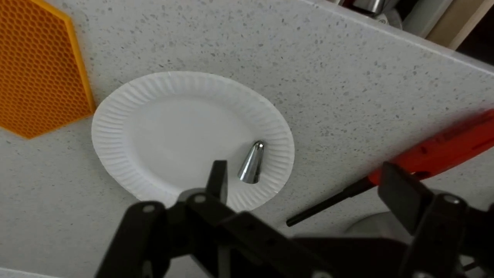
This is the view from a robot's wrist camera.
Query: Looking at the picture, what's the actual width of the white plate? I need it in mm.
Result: I'd say 220 mm.
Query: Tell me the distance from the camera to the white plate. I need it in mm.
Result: 305 mm from the camera.
